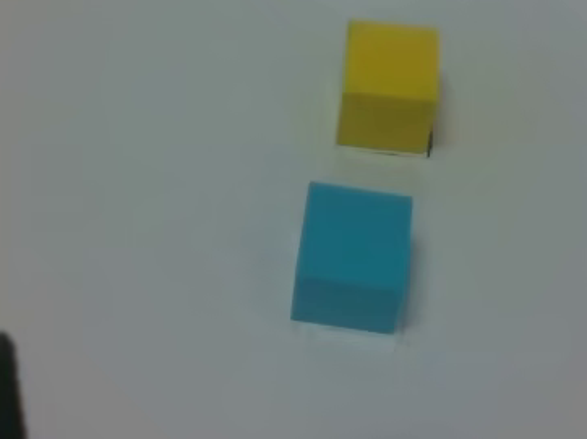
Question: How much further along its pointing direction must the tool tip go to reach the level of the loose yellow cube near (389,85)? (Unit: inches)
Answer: About 11.3 inches

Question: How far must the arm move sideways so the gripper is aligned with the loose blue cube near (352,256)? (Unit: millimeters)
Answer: Right: 26 millimeters

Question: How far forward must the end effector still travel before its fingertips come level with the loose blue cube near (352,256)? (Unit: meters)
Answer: About 0.216 meters

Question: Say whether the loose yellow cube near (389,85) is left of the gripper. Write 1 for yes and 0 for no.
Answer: 0

